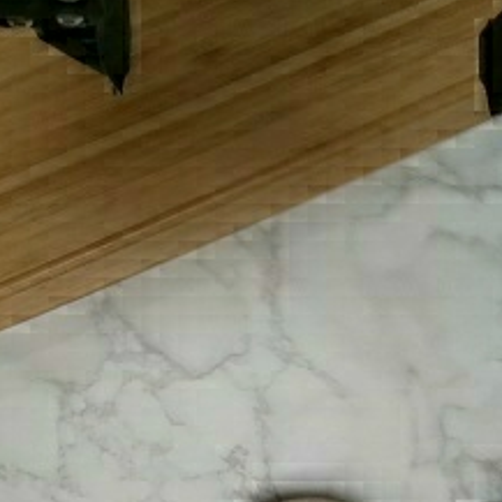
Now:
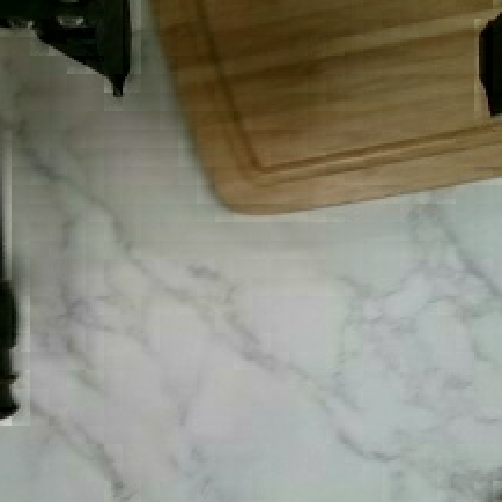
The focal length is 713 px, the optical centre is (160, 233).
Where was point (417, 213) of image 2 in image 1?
[97, 311]
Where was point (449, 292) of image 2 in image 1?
[137, 373]
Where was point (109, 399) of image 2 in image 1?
out of view
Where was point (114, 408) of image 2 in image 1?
out of view
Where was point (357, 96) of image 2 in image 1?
[17, 227]
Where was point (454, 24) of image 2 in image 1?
[81, 154]
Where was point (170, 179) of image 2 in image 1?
out of view
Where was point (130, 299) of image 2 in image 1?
out of view
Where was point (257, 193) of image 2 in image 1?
out of view
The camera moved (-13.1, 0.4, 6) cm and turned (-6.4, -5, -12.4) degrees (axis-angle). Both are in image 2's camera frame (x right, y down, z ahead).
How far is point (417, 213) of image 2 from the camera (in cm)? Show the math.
Match in image 1: (97, 311)
Lens distortion: small
With the camera's turn undone = (97, 311) rotated by (6.4, 5, 12.4) degrees = (153, 223)
Parallax in x = 153 - 417 = -264 px
Pixels from centre = 153 - 160 = -7 px
Depth = (focal length * move right - pixels from centre * move ahead) / parallax = (713 * (-13.1) - (-7) * 6) / (-264) = (-9340.3 - (-42)) / (-264) = -9298.3 / (-264) = 35.2 cm
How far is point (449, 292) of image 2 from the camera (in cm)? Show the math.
Match in image 1: (137, 373)
Lens distortion: small
With the camera's turn undone = (137, 373) rotated by (6.4, 5, 12.4) degrees = (178, 291)
Parallax in x = 178 - 449 = -271 px
Pixels from centre = 178 - 160 = 18 px
Depth = (focal length * move right - pixels from centre * move ahead) / parallax = (713 * (-13.1) - 18 * 6) / (-271) = (-9340.3 - 108) / (-271) = -9448.3 / (-271) = 34.9 cm
